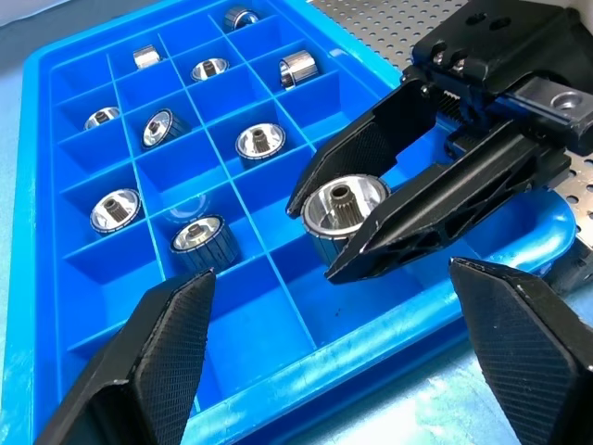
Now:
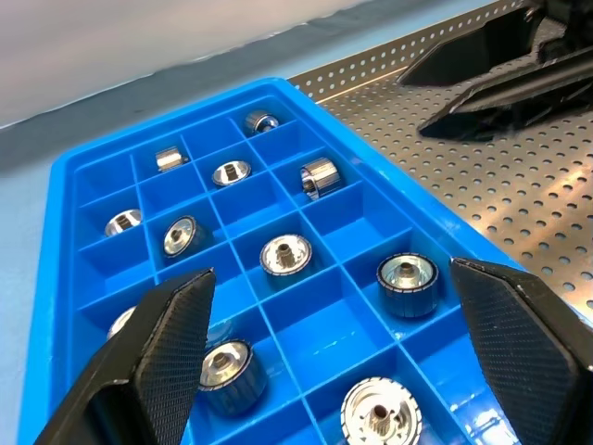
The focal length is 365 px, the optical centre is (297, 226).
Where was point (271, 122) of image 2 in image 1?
[251, 18]
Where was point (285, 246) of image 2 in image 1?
[260, 131]
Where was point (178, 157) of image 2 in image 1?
[156, 55]
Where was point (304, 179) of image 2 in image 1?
[282, 73]
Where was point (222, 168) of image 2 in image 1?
[201, 65]
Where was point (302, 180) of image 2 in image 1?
[281, 74]
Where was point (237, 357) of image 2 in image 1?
[211, 229]
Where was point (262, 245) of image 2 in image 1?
[238, 133]
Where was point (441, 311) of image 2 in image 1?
hidden
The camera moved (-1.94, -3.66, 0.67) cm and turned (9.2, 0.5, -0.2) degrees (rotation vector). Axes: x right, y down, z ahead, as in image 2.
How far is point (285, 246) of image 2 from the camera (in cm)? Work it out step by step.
Same point in image 1: (260, 131)
Lens distortion: small
Corrected for the turn = (260, 131) rotated by (-9.2, -0.5, 0.2) degrees = (258, 191)
Disparity in y = 191 − 246 = -55 px
Pixels from centre = 191 − 226 = -35 px
Depth = (focal length × move down − pixels from centre × move ahead) ÷ disparity = (365 × (-3.66) − (-35) × 0.67) ÷ (-55) = (-1335.9 − (-23.45)) ÷ (-55) = -1312.45 ÷ (-55) = 23.9 cm
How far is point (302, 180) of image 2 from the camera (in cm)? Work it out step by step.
Same point in image 1: (281, 74)
Lens distortion: small
Corrected for the turn = (281, 74) rotated by (-9.2, -0.5, 0.2) degrees = (279, 139)
Disparity in y = 139 − 180 = -41 px
Pixels from centre = 139 − 226 = -87 px
Depth = (focal length × move down − pixels from centre × move ahead) ÷ disparity = (365 × (-3.66) − (-87) × 0.67) ÷ (-41) = (-1335.9 − (-58.29)) ÷ (-41) = -1277.61 ÷ (-41) = 31.2 cm
